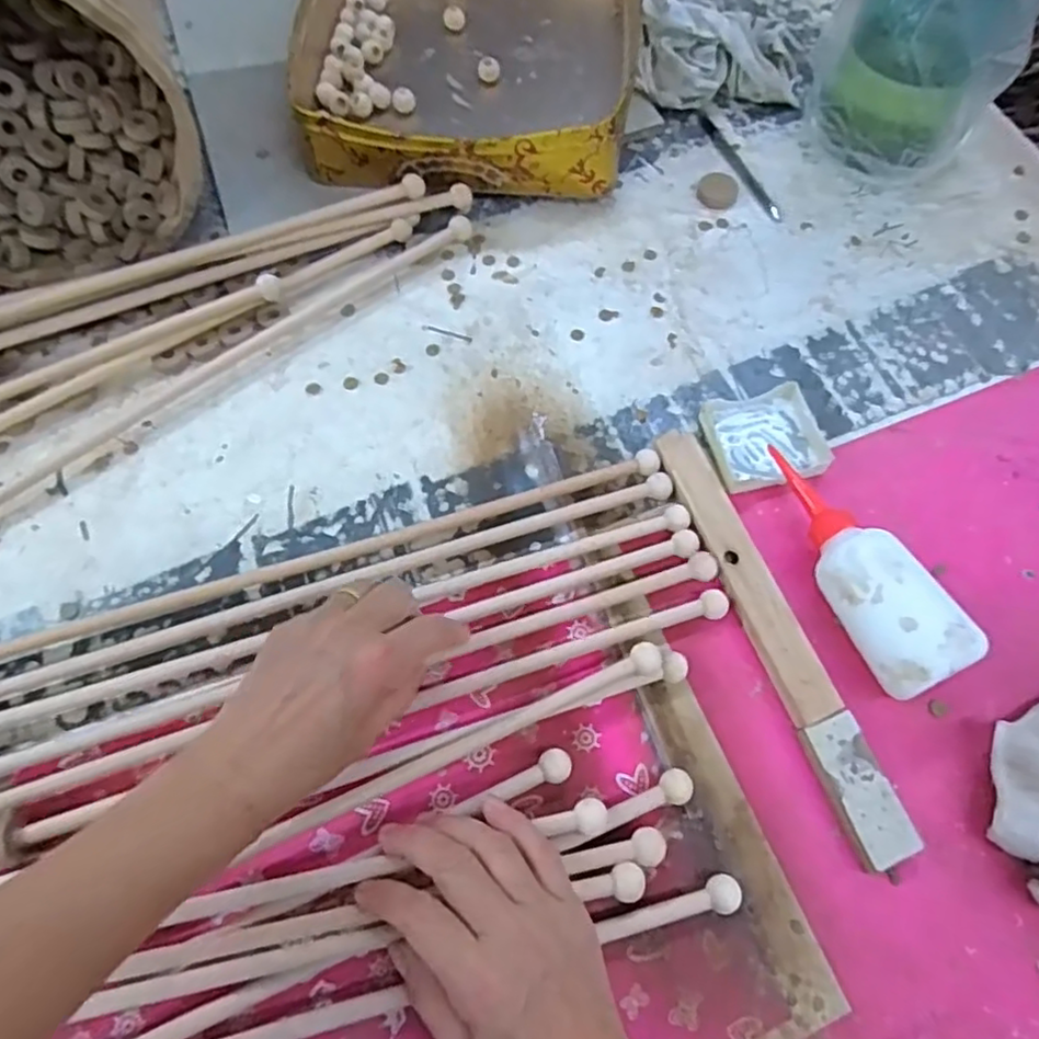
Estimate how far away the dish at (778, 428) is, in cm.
51.2
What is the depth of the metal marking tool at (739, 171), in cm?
64.0
